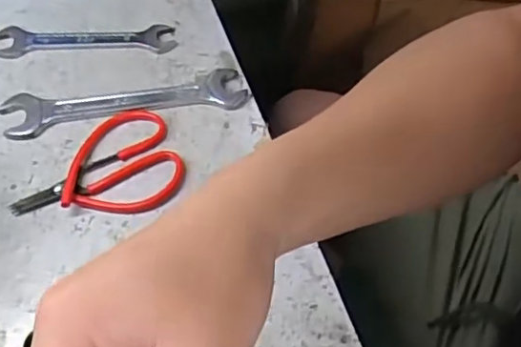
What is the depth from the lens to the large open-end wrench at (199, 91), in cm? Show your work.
Opposite edges: (0, 113), (242, 79)
Real span parallel to the image plane ≈ 20.2 cm
Span in the image = √((242 − 0)² + (113 − 79)²) = 244 px
Focal length ≈ 600 px
Distance = focal length × real span / span in the image = 600 × 20.2 / 244 = 49.7 cm
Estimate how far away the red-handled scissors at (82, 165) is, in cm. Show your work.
Opposite edges: (10, 209), (167, 131)
Real span parallel to the image plane ≈ 13.5 cm
Span in the image = √((167 − 10)² + (209 − 131)²) = 175 px
Distance = focal length × real span / span in the image = 600 × 13.5 / 175 = 46.3 cm
